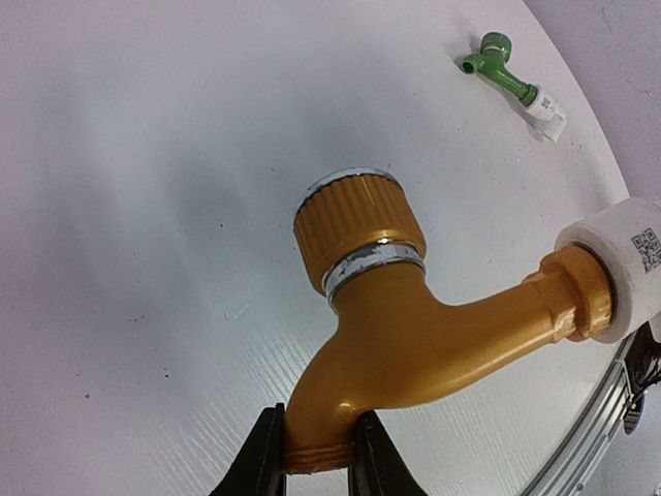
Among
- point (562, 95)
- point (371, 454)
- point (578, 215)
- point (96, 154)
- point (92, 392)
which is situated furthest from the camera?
point (562, 95)

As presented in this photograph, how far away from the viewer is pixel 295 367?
0.739 ft

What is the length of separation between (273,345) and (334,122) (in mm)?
175

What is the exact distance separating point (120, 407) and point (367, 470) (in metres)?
0.19

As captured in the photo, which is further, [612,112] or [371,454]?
[612,112]

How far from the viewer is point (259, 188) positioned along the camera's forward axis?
0.786 ft

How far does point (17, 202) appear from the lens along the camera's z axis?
17.8 cm

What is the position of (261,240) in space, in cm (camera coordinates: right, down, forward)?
(-4.0, -0.1, 23.4)

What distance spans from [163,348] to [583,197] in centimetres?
51.0

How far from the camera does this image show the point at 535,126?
359mm

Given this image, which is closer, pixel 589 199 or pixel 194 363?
pixel 194 363

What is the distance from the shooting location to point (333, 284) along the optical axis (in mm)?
95

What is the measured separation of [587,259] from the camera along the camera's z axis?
80mm

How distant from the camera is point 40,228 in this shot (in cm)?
18.2

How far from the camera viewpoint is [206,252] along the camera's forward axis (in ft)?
0.72

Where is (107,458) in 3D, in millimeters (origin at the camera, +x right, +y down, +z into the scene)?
(-140, 142, 170)

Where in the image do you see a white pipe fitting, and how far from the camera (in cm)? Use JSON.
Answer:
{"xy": [625, 264], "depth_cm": 7.1}

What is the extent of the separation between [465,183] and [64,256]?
330 millimetres
